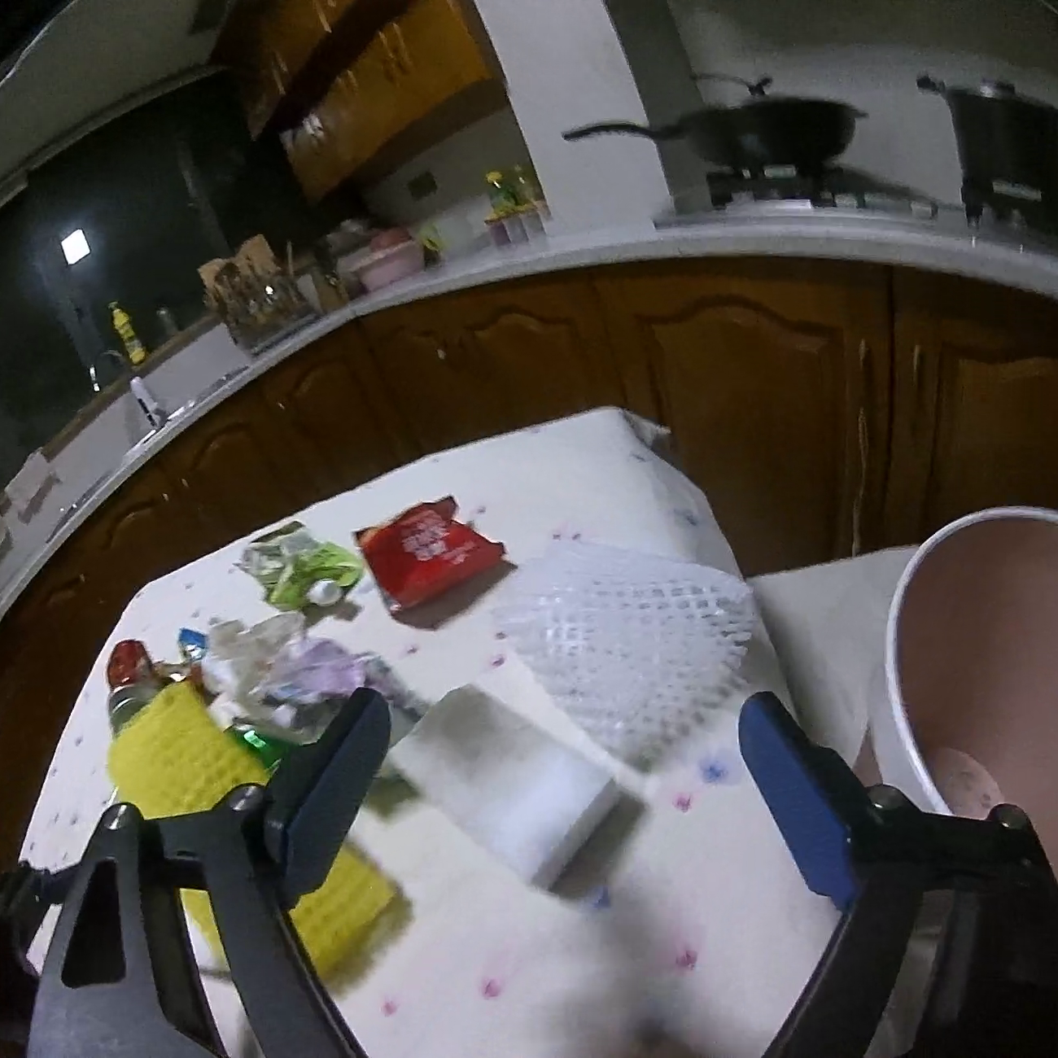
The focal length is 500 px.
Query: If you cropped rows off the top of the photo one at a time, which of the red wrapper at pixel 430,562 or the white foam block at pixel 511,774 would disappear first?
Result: The red wrapper.
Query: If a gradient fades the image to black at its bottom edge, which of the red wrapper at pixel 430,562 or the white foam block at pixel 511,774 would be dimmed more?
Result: The white foam block.
